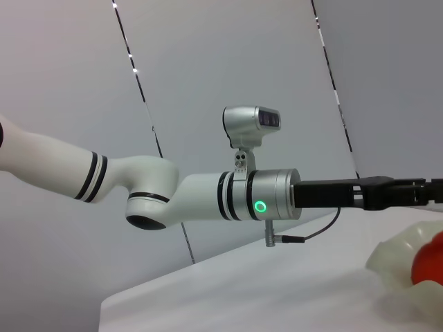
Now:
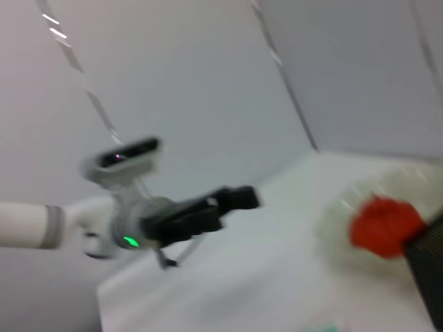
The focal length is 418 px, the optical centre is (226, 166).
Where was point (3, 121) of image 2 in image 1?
[60, 109]
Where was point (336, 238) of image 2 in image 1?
[399, 286]
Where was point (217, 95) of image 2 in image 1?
[276, 132]
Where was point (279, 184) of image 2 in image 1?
[328, 236]
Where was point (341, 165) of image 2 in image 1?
[404, 226]
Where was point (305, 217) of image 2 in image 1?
[357, 268]
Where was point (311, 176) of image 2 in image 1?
[367, 233]
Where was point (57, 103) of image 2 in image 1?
[116, 104]
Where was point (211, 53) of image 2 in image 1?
[279, 89]
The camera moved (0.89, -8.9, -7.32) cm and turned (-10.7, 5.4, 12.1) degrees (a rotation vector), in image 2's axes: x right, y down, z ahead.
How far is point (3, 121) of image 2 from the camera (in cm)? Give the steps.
Match in image 1: (60, 109)
Lens distortion: small
With the camera's turn undone = (60, 109) rotated by (10.7, -5.4, -12.1) degrees = (-12, 67)
Shift in y = 67 − 121 = -54 px
Pixels from centre = 67 − 166 = -99 px
Depth = (focal length × move down − pixels from centre × move ahead) / shift = (418 × (-8.9) − (-99) × (-7.32)) / (-54) = (-3720.2 − 724.68) / (-54) = -4444.88 / (-54) = 82.3 cm
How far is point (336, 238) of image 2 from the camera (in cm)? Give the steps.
Match in image 1: (399, 286)
Lens distortion: small
With the camera's turn undone = (399, 286) rotated by (10.7, -5.4, -12.1) degrees = (363, 171)
Shift in y = 171 − 238 = -67 px
Pixels from centre = 171 − 166 = 5 px
Depth = (focal length × move down − pixels from centre × move ahead) / shift = (418 × (-8.9) − 5 × (-7.32)) / (-67) = (-3720.2 − (-36.6)) / (-67) = -3683.6 / (-67) = 55.0 cm
